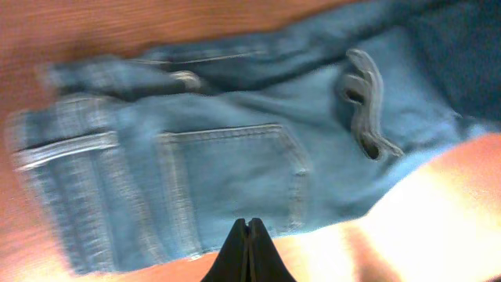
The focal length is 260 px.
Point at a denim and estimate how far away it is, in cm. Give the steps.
Location: (270, 126)
Edge pixels: (246, 34), (287, 235)
Size in pixels = √((287 - 246)² + (235 - 34)²) = 205 px
Real size ≈ 24.6 cm
Depth = focal length · real size / size in pixels = 260 · 24.6 / 205 = 31.2 cm
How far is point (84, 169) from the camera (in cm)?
25.2
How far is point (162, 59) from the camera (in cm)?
27.5
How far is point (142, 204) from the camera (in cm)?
26.8
